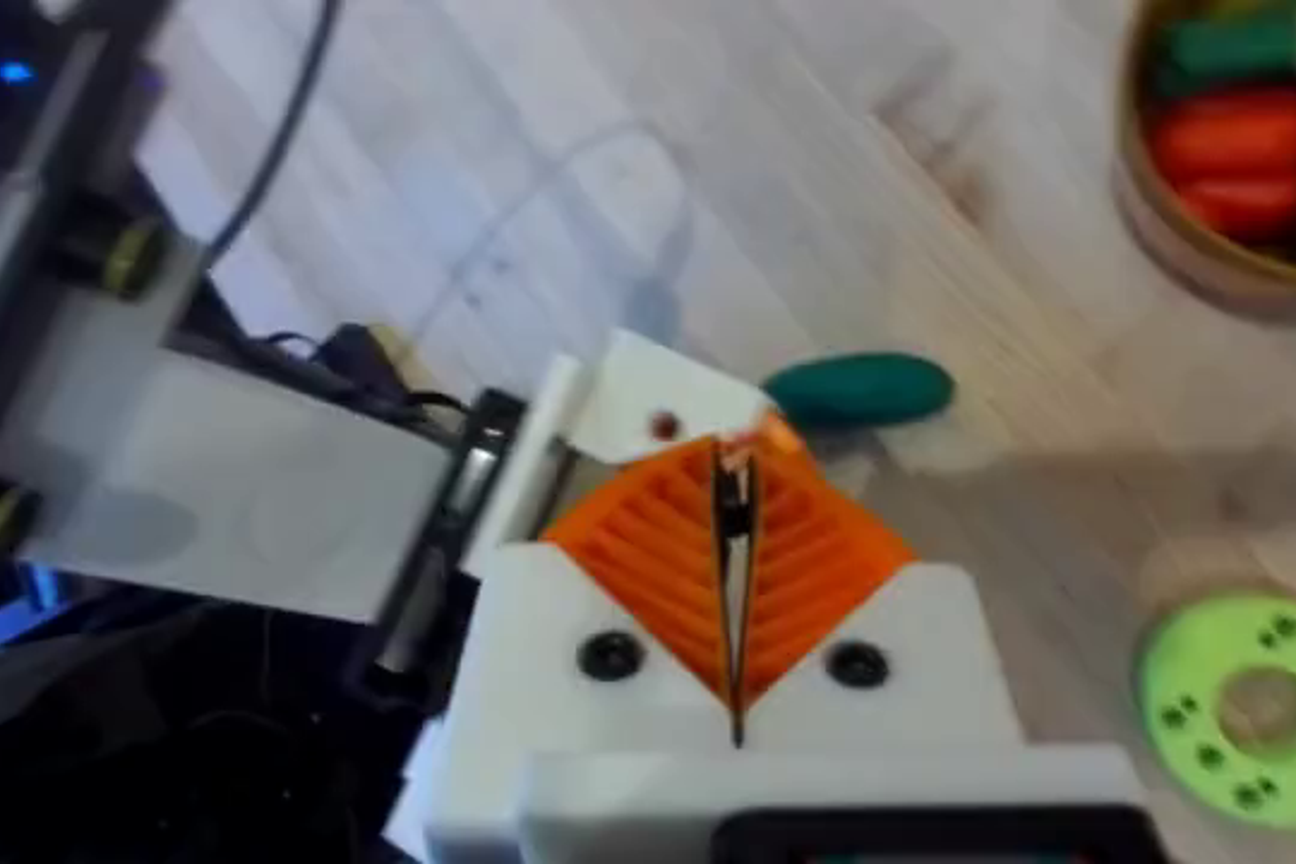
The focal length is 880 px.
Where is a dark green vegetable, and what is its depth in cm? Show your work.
Pixel: (862, 392)
Edges: (853, 354), (865, 428)
Size in the image = sqrt((865 - 853)**2 + (428 - 354)**2) = 75 px
Physical size ~ 3.3 cm
Distance = focal length * physical size / size in the image = 880 * 3.3 / 75 = 38.7 cm
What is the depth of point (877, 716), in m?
0.122
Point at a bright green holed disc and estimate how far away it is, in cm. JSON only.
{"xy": [1263, 704], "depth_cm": 36.1}
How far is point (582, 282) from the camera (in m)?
0.465
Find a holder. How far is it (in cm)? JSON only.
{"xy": [639, 411], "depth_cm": 26.3}
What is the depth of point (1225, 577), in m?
0.370
